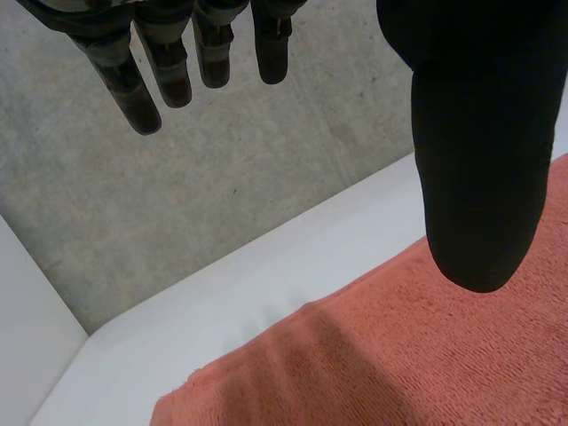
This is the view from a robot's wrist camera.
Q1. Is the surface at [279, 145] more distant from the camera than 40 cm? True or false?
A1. true

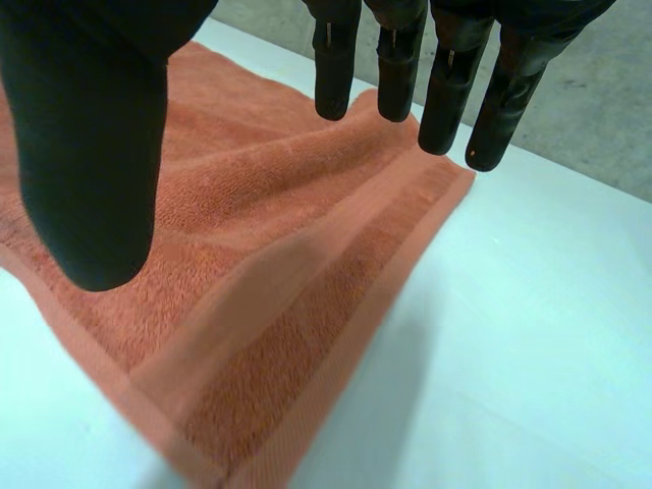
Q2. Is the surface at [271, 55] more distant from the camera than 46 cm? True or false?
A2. true

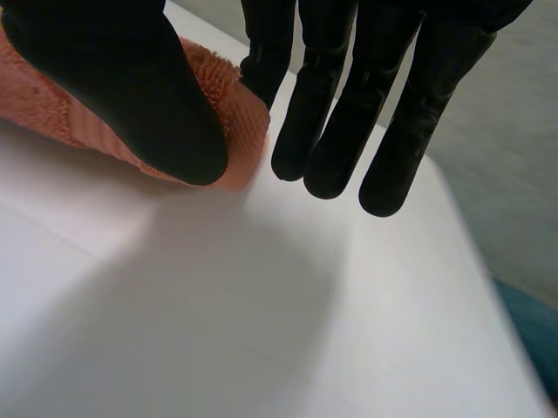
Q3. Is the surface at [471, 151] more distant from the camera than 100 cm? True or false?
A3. false

